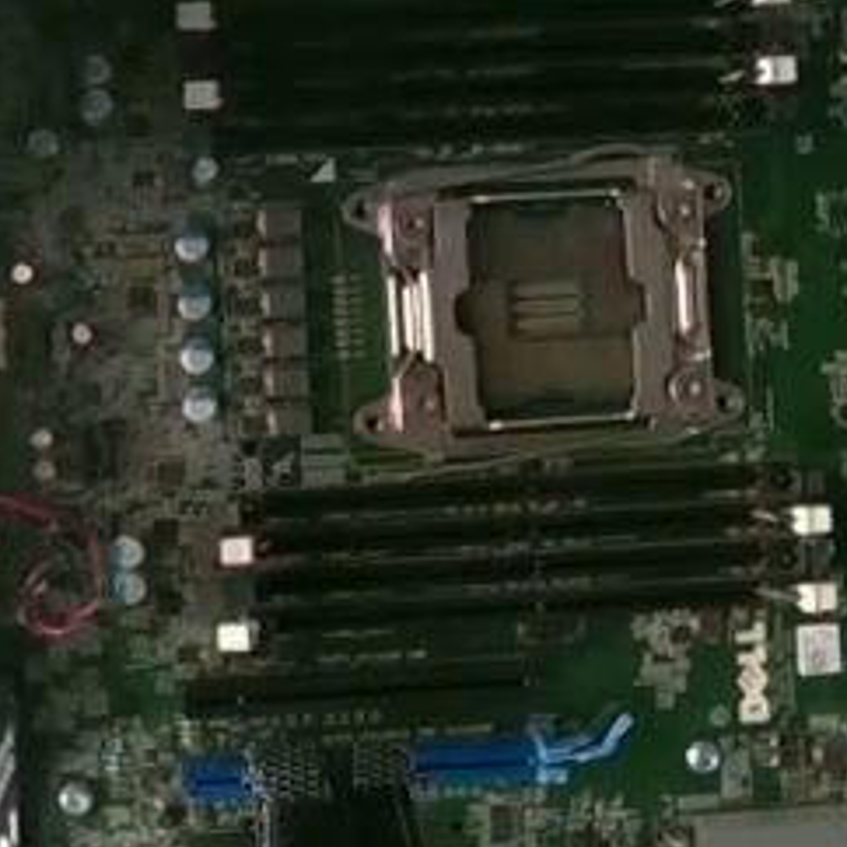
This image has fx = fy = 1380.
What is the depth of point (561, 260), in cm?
36.1
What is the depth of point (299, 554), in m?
0.356
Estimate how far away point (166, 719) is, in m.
0.360
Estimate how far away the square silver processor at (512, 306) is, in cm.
36.5
